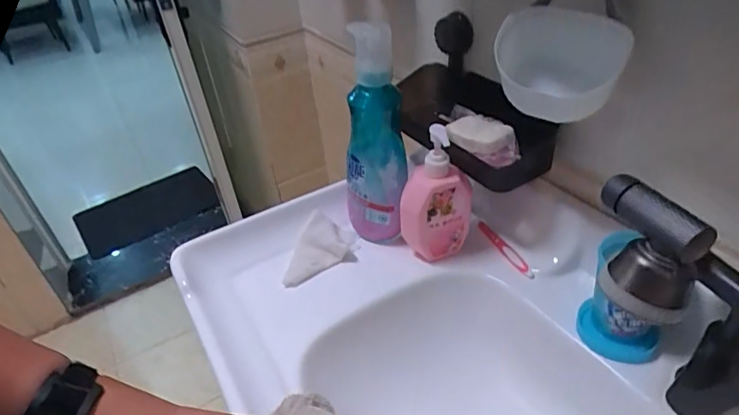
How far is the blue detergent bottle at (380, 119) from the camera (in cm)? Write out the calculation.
Edge pixels: (376, 22), (376, 242)
Actual span ≈ 29.4 cm
Span in the image = 242 - 22 = 220 px
Focal length ≈ 490 px
Depth = focal length · actual span / span in the image = 490 · 29.4 / 220 = 65.5 cm
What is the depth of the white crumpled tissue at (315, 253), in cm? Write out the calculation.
Edge pixels: (328, 217), (285, 287)
Actual span ≈ 11.7 cm
Span in the image = √((328 - 285)² + (287 - 217)²) = 82 px
Depth = focal length · actual span / span in the image = 490 · 11.7 / 82 = 69.9 cm
